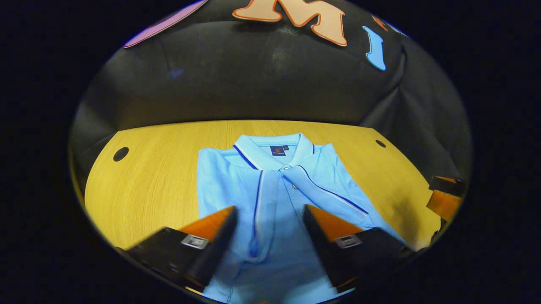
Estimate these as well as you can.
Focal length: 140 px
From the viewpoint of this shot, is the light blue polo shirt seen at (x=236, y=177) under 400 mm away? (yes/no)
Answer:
Yes.
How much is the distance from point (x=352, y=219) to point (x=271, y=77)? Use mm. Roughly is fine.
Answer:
Approximately 345 mm.
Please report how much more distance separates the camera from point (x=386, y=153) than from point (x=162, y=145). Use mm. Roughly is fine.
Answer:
Approximately 131 mm.
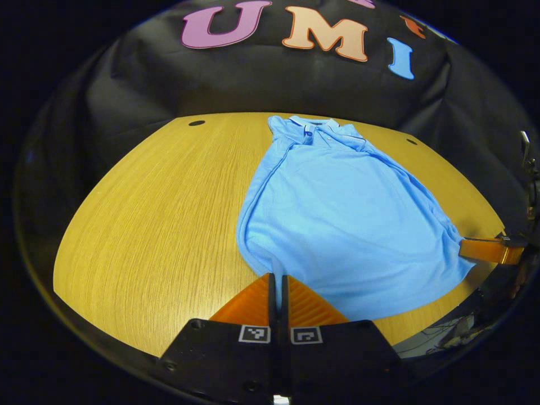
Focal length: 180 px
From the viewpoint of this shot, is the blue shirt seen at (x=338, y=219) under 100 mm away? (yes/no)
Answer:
No.
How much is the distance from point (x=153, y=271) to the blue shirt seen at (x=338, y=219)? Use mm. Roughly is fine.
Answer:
Approximately 229 mm.
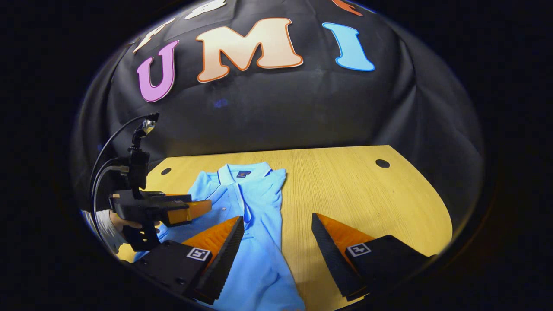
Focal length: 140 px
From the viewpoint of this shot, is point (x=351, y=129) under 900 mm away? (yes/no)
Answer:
Yes.
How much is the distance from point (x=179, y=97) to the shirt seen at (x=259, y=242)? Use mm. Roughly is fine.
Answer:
Approximately 551 mm.
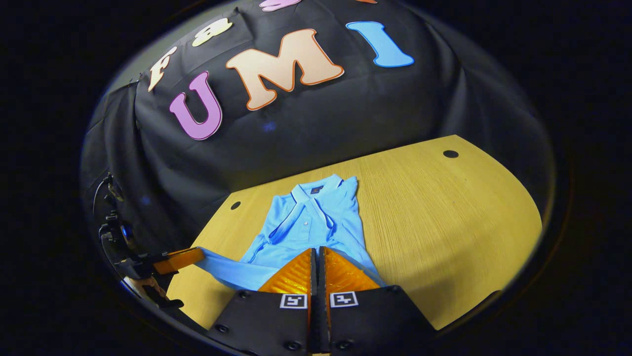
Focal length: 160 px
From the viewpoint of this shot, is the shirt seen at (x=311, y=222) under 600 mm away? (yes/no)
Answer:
Yes.
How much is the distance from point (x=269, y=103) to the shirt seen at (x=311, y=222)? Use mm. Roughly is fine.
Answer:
Approximately 433 mm.
